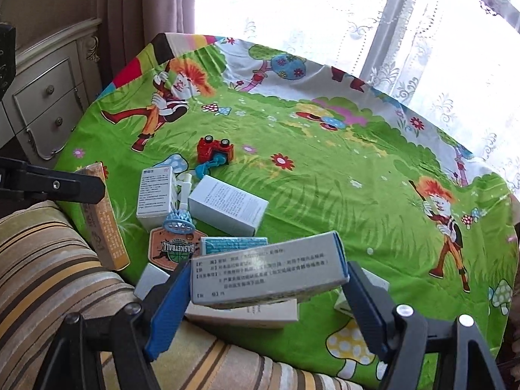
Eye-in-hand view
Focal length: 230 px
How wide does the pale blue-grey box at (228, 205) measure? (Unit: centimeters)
5.2 cm

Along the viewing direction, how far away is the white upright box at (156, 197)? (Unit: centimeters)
23.5 cm

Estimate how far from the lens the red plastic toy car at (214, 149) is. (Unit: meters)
0.317 m

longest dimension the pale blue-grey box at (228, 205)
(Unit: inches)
3.3 in

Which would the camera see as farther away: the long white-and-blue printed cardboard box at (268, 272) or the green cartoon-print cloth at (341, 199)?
the green cartoon-print cloth

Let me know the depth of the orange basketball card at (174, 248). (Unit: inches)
9.1 in

